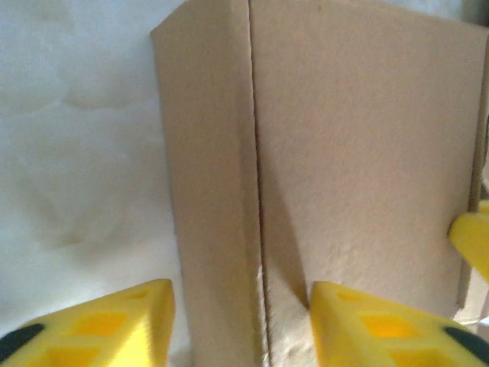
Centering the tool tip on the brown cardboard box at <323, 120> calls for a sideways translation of 2.4 centimetres to the right.
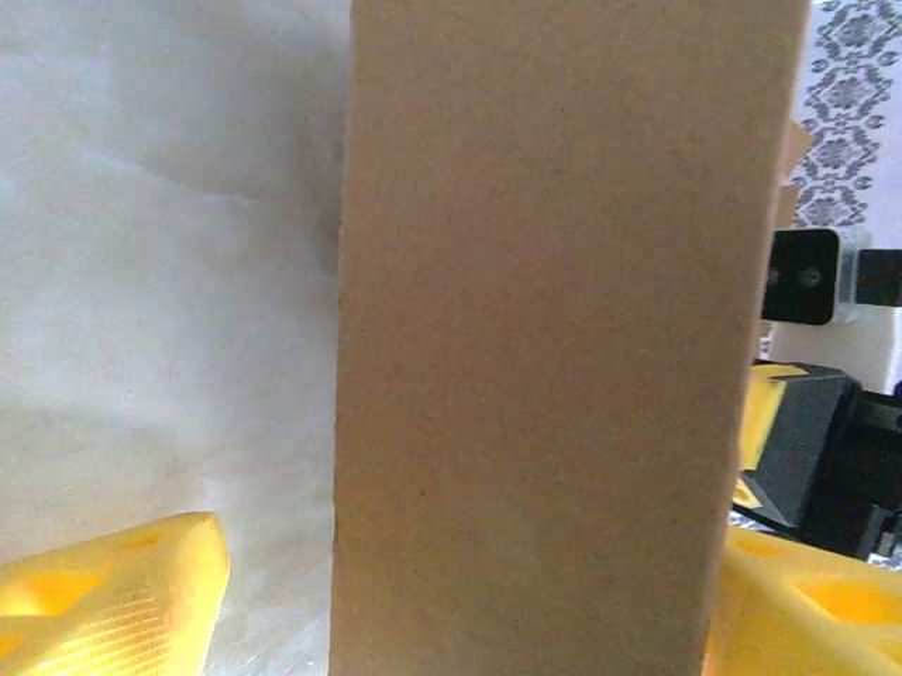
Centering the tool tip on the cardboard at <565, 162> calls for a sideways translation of 1.2 centimetres to the right.
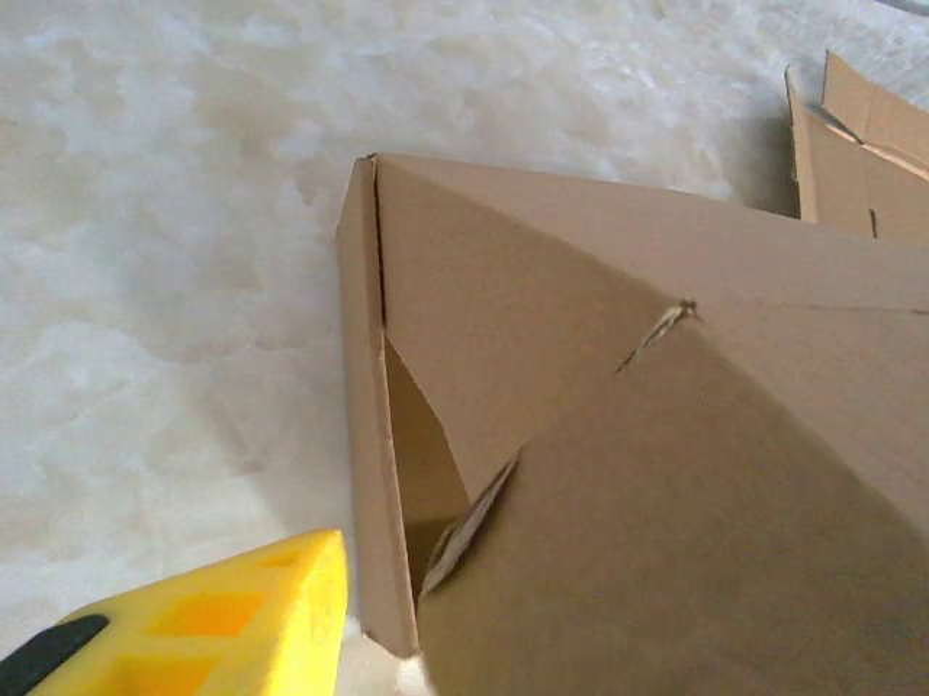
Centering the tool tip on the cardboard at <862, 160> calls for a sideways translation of 28.0 centimetres to the right.
